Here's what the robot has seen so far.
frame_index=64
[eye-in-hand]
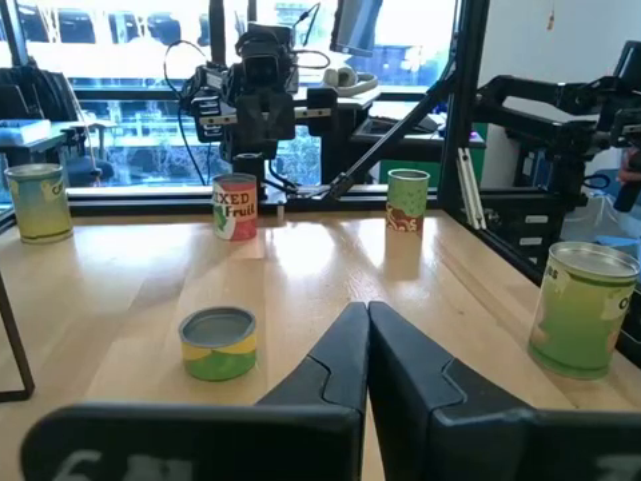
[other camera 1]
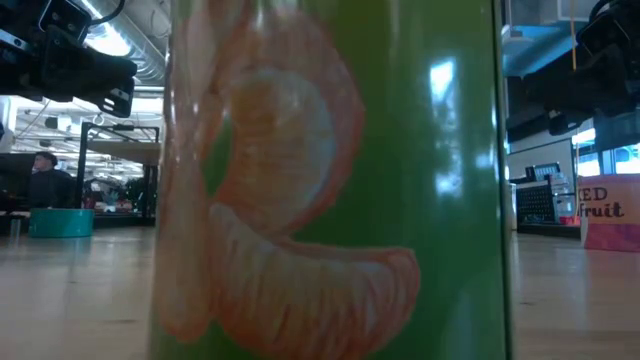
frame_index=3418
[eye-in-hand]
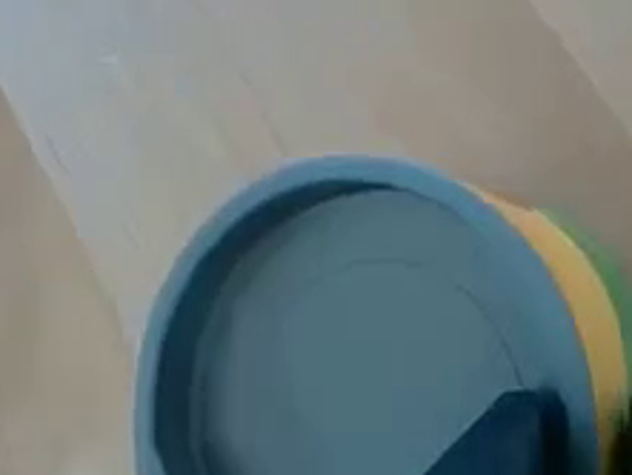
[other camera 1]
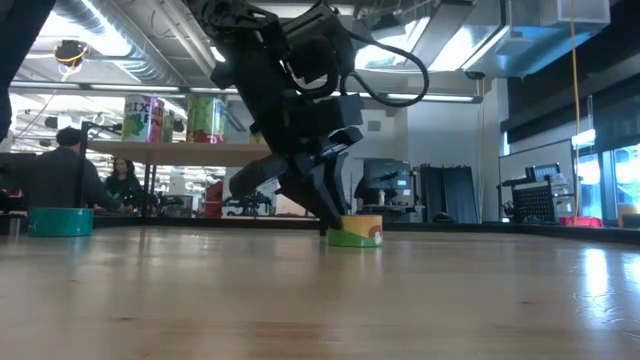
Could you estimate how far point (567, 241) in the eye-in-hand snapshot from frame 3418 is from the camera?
Approximately 0.111 metres
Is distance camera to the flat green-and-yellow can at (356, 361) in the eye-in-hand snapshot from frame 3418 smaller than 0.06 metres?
No
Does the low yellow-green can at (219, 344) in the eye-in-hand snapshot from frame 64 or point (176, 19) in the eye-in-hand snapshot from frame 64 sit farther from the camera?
Point (176, 19) in the eye-in-hand snapshot from frame 64
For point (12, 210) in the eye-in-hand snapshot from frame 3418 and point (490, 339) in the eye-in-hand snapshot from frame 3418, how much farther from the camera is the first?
Approximately 0.074 metres
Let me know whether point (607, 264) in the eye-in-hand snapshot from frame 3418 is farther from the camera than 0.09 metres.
Yes
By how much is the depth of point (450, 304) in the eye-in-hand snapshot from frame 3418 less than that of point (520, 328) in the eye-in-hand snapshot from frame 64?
0.327 metres
